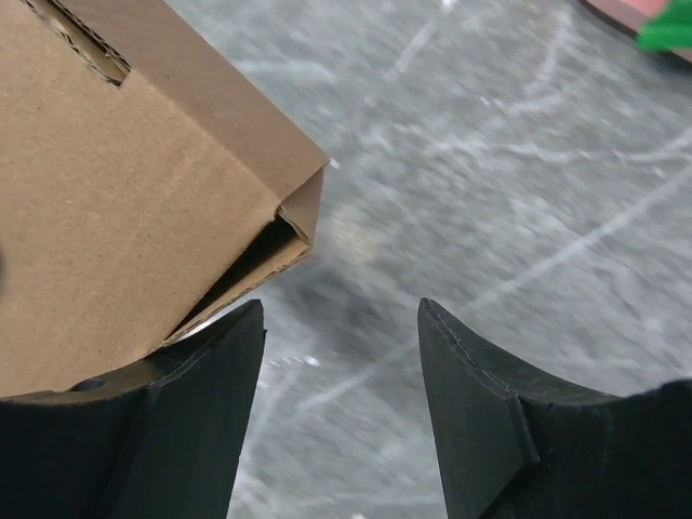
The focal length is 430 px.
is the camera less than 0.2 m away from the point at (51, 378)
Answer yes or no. yes
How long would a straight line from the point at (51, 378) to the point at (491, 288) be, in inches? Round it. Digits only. 10
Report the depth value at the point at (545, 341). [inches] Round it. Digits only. 11
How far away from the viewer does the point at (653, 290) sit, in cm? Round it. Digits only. 28
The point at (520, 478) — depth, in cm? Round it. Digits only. 6
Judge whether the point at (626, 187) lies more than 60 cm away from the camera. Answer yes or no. no
